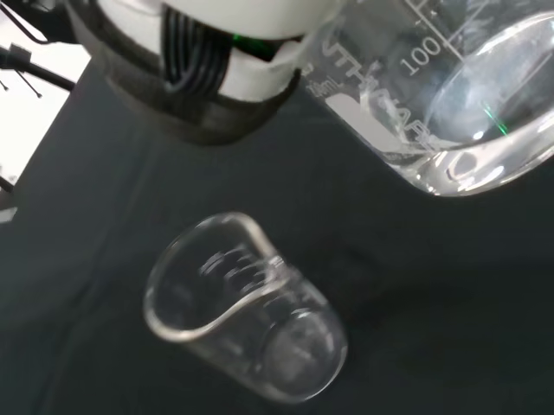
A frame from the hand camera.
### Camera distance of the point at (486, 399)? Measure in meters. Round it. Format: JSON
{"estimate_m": 0.25}

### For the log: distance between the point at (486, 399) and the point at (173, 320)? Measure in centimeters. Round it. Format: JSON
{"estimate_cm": 15}

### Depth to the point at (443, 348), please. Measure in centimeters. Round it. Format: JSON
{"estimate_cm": 27}

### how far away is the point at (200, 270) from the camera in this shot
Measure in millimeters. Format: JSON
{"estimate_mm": 289}

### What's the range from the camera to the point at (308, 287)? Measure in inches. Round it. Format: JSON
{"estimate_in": 12}

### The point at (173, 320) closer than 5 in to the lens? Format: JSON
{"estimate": false}

